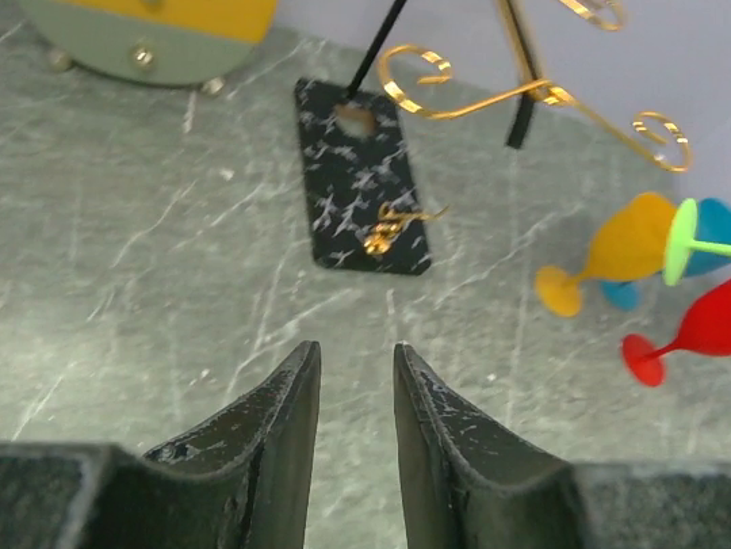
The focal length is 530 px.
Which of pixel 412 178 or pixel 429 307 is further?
pixel 412 178

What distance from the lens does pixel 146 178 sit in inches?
20.67

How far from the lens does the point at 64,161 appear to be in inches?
19.55

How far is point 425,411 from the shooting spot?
0.307 ft

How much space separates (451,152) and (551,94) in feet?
1.266

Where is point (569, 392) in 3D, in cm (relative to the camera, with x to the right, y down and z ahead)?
(24.0, 13.9, 62.2)

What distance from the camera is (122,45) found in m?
0.509

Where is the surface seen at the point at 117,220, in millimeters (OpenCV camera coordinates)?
(-232, -50, 491)

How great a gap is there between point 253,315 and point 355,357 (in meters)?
0.108

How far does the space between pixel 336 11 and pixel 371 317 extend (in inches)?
16.94

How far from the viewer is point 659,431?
2.143ft

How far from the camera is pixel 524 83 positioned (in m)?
0.367

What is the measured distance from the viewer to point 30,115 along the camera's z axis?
0.504 meters

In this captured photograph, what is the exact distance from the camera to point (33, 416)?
39.0cm

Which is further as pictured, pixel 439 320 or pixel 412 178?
pixel 412 178

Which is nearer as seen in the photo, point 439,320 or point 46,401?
point 46,401

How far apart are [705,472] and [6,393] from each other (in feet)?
1.533

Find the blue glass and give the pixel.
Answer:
[723, 225]
